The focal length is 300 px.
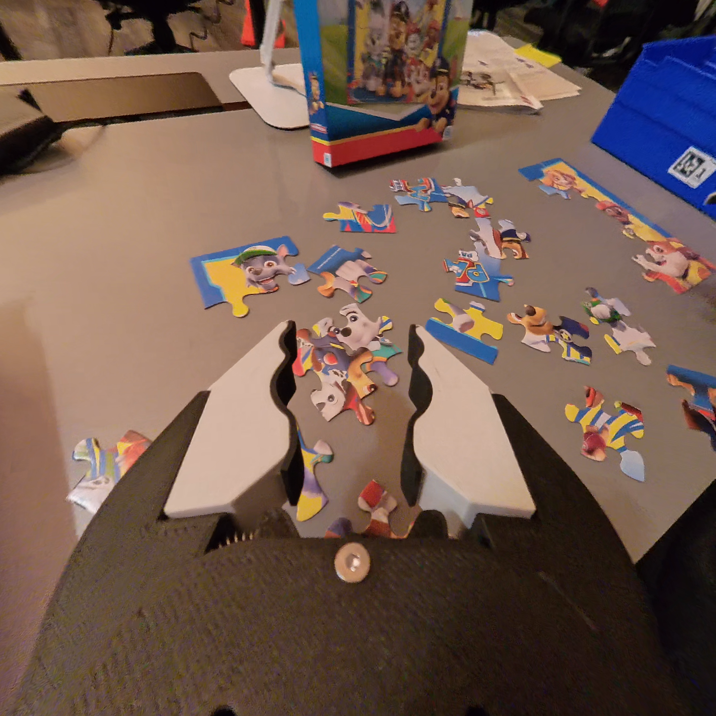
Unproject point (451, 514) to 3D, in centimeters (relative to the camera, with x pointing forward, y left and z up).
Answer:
(6.6, -2.1, -3.5)

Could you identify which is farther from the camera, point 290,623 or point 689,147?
point 689,147

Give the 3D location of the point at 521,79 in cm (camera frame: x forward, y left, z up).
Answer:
(53.8, -29.3, 49.8)

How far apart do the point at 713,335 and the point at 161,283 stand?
0.494 metres

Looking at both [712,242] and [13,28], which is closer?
[712,242]

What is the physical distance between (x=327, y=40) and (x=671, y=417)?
16.48 inches

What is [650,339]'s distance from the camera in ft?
0.887

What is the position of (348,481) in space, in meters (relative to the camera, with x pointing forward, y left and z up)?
(0.186, 0.006, -0.076)

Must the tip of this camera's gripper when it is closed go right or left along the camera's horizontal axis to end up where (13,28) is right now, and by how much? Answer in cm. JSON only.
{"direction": "left", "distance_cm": 214.7}

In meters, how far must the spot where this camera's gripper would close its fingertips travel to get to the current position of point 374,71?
0.300

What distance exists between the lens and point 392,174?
1.156 ft

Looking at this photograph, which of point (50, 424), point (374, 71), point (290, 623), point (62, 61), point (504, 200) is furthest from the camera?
point (62, 61)

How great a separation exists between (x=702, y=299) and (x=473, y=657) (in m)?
0.437

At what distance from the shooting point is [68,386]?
0.635ft

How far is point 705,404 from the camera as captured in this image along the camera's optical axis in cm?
24.2

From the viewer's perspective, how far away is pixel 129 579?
51 millimetres

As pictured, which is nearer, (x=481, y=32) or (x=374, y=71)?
(x=374, y=71)

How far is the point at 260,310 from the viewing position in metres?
0.240

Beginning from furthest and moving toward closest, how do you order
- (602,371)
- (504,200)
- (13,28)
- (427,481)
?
(13,28)
(504,200)
(602,371)
(427,481)

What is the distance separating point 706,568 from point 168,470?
0.312 meters

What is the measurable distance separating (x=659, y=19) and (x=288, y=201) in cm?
304.7

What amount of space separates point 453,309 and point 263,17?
2.045 metres

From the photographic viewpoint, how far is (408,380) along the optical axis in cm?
22.5

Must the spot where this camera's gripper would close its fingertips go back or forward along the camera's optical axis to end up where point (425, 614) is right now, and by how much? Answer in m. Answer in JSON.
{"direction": "back", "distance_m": 0.108}

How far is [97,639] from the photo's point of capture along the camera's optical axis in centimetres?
4.5

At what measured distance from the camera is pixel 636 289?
301 millimetres

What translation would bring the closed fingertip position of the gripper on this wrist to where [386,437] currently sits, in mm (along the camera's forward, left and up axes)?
(49, -19, -68)
